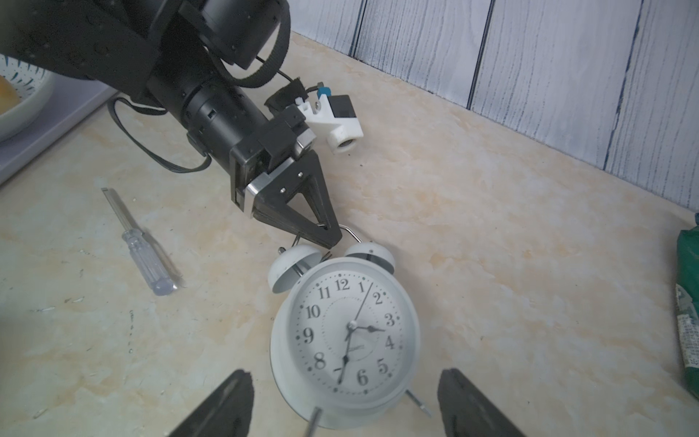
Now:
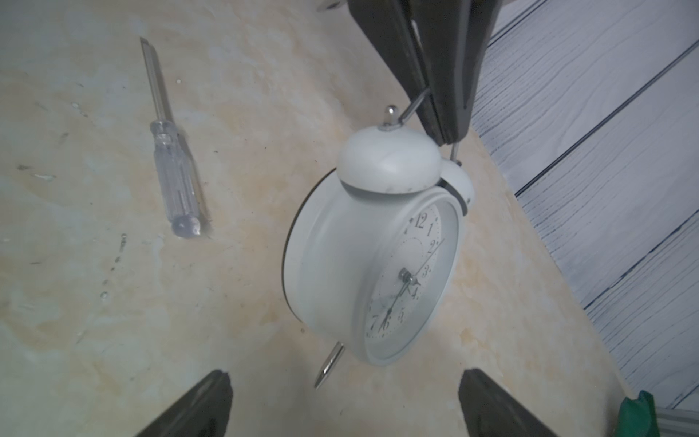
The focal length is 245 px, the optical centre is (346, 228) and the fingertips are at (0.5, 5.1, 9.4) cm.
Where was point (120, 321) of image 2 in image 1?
[144, 362]
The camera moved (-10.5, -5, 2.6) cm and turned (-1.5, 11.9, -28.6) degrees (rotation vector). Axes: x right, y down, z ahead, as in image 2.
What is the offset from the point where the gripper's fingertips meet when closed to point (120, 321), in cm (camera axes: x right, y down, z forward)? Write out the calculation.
Same point in image 1: (144, 362)
Lens distortion: small
Without the rotation = (144, 362) rotated by (1.5, -11.9, 28.6) degrees = (-11, 233)
Disparity in x = -11 − 120 = -131 px
Pixels from centre = -11 − 346 = -357 px
Depth = (focal length × move right − pixels from centre × move ahead) / disparity = (245 × (-10.5) − (-357) × 2.6) / (-131) = (-2572.5 − (-928.2)) / (-131) = -1644.3 / (-131) = 12.6 cm
Right of the camera ≈ -11.7 cm
Down from the camera ≈ 4.4 cm
Offset = (right, down, depth) − fingertips = (-11.7, 4.4, 12.6) − (0.5, 5.1, 9.4) = (-12.2, -0.7, 3.2) cm
If I closed now, would that point be between the fingertips? no
